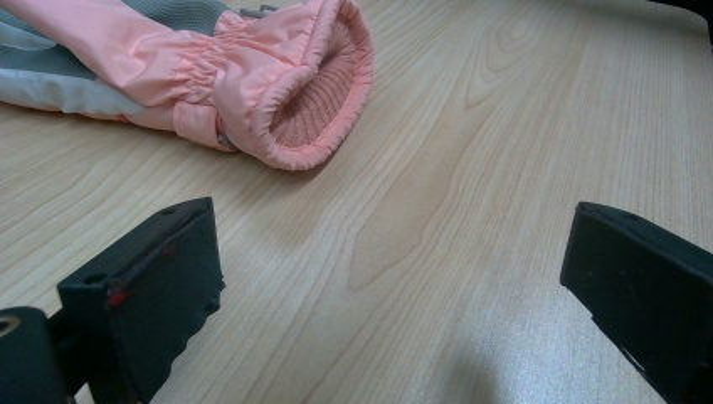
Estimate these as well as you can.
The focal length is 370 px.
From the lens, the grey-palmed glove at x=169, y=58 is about 6 in away.
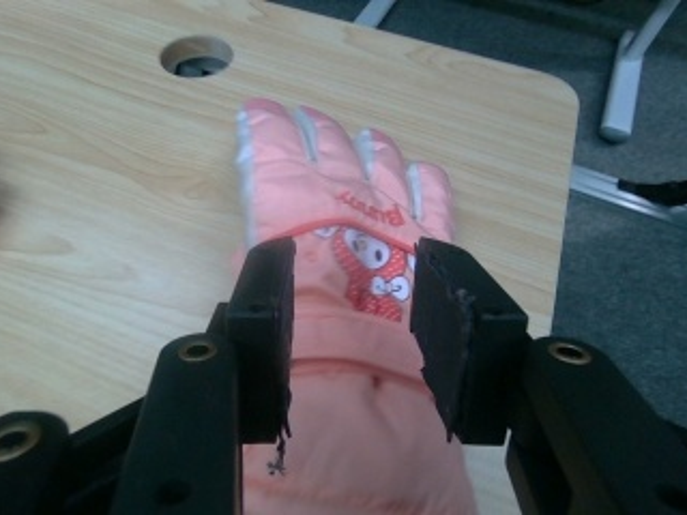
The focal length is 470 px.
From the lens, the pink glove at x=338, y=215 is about 7 in away.
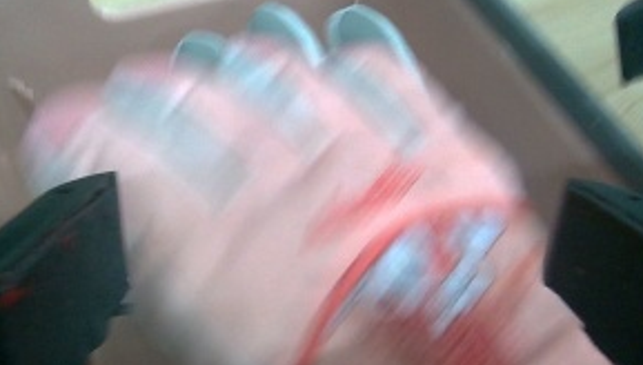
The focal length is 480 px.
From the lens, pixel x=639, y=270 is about 3 in away.
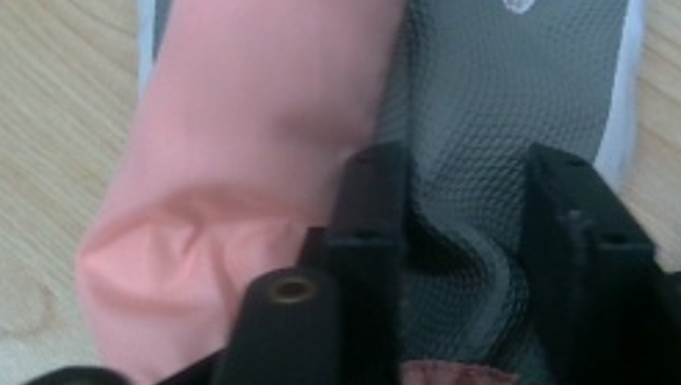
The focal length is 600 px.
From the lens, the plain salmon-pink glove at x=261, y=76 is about 4 in away.
